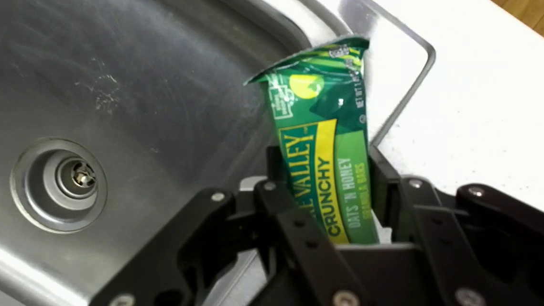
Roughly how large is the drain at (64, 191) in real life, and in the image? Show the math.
Real span ~ 11.3 cm
Edge pixels: (24, 151), (93, 220)
Span in the image = sqrt((93 - 24)**2 + (220 - 151)**2) = 98 px
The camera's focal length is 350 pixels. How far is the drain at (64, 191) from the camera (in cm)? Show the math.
Distance = focal length * real span / span in the image = 350 * 11.3 / 98 = 40.4 cm
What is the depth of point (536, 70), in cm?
23.1
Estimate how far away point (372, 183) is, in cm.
15.3
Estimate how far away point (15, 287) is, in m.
0.399
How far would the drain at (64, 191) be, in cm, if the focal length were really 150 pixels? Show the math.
Distance = focal length * real span / span in the image = 150 * 11.3 / 98 = 17.3 cm
